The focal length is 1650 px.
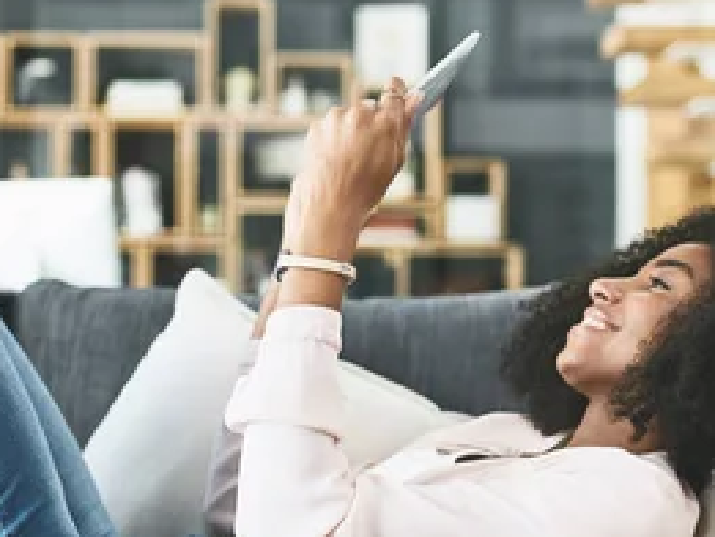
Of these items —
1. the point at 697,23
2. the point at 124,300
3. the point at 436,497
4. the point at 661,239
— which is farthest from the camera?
the point at 697,23

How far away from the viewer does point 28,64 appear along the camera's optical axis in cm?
412

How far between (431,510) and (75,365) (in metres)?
0.89

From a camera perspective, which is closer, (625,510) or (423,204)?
(625,510)

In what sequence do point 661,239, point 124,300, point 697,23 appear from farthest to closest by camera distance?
point 697,23 > point 124,300 > point 661,239

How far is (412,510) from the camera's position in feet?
4.59

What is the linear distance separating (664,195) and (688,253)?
2372 mm

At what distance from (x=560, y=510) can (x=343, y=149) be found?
36 centimetres

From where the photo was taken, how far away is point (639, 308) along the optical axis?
1.65m

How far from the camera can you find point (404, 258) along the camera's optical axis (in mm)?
4098

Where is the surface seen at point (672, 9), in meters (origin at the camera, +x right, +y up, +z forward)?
(0.75, 0.62, 4.04)

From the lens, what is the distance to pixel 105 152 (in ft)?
13.7

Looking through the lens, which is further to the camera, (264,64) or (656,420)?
(264,64)

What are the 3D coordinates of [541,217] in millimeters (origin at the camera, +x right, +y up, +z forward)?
(443, 123, 4091)

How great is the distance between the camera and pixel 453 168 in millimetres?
4150

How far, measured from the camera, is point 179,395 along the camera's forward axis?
78.6 inches

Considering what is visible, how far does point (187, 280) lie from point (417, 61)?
212 centimetres

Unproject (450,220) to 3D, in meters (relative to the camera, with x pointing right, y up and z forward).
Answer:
(0.23, 0.12, 4.10)

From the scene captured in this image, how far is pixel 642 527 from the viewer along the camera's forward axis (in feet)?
4.75

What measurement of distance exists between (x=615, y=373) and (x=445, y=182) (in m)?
2.51

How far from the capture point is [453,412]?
6.88 ft

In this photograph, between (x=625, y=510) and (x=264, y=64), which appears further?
(x=264, y=64)

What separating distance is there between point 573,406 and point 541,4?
2390 millimetres
